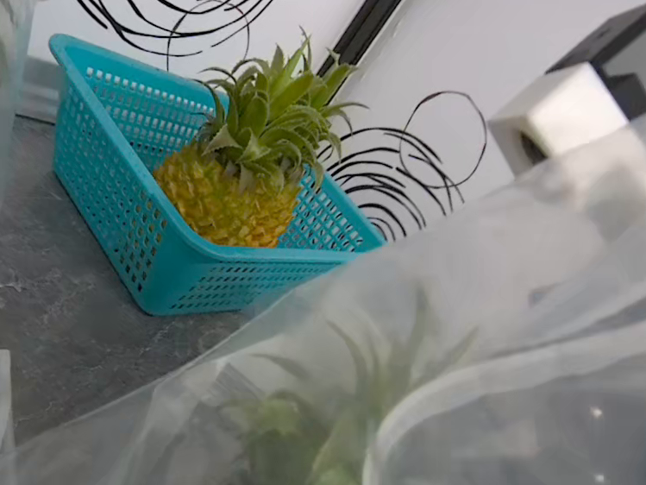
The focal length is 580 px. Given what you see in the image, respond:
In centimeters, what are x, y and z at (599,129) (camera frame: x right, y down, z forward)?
(7.1, -2.6, 16.9)

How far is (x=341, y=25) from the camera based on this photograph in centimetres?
87.6

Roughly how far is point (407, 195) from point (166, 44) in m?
0.37

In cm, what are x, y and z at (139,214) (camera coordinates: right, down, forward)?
(-14.8, -1.9, 45.4)

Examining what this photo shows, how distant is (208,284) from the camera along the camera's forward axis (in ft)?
1.57

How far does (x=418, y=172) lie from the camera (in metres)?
0.85

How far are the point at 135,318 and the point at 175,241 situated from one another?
0.289 ft

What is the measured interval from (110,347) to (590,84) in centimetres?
36.7

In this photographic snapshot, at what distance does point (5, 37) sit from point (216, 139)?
20.9 cm

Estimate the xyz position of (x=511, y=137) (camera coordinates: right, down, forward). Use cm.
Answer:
(5.8, -2.9, 19.7)

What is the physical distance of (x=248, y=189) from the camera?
469mm

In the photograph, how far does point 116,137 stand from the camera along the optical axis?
0.44 m

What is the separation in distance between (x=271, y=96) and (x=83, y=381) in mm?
243

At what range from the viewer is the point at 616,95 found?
169mm

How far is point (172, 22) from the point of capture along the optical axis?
0.69m

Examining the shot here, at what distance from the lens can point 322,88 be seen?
506 mm

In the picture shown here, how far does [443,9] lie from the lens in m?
0.84

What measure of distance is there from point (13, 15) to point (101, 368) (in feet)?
0.80
